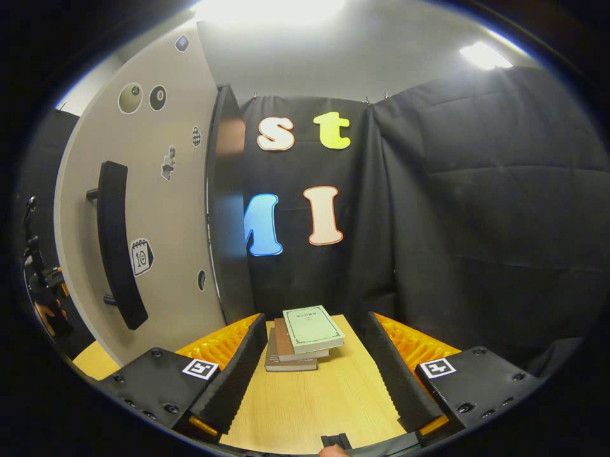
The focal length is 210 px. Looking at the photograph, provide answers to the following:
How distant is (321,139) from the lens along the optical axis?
0.876 metres

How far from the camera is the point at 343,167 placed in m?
0.879

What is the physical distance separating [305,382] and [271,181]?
0.824 m

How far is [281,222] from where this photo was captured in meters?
0.835

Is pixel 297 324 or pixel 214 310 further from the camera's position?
pixel 297 324

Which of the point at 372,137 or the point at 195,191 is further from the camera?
the point at 372,137

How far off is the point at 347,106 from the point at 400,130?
0.361 m

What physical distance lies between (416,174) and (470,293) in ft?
1.820

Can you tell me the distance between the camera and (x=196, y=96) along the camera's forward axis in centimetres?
24.8

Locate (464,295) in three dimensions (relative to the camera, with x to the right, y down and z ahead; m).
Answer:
(0.553, 0.263, 0.508)

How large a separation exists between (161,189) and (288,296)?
0.758 metres

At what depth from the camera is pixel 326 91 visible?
903 mm

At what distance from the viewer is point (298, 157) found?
33.70 inches

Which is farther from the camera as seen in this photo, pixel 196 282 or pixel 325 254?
pixel 325 254

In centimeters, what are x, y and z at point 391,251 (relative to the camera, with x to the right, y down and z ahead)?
(36.7, 11.2, 80.6)

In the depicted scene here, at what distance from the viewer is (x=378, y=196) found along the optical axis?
84.3cm

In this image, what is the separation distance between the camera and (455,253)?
560 mm

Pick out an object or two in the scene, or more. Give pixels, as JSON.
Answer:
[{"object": "table", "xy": [315, 400]}]
